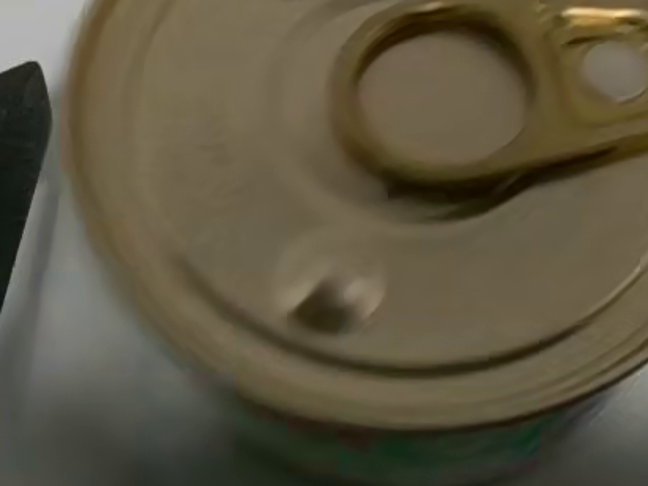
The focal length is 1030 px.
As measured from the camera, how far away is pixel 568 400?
0.084 metres

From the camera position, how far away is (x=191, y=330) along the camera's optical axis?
0.288 feet

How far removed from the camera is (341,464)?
4.23 inches

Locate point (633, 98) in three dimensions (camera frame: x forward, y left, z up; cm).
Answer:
(9.4, -2.9, 1.4)

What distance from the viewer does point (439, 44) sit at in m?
0.099

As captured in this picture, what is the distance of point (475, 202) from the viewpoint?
9.2 centimetres

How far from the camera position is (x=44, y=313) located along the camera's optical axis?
5.02 inches

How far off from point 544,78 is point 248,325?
0.036 m

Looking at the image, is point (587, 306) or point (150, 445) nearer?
point (587, 306)

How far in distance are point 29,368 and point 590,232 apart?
0.070m

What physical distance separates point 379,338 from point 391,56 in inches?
1.13

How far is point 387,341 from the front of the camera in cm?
8.6

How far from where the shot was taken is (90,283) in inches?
5.07

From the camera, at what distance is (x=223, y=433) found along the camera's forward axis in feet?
0.394

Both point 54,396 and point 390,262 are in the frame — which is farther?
point 54,396

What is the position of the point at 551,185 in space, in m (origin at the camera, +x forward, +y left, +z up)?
(0.092, -0.021, 0.005)

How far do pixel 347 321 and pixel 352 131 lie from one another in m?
0.018

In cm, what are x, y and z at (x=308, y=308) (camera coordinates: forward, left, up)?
(8.8, 0.1, -0.5)

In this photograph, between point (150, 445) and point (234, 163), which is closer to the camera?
point (234, 163)

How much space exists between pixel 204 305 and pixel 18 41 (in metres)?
0.074

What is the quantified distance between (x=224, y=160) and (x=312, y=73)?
1.2 centimetres
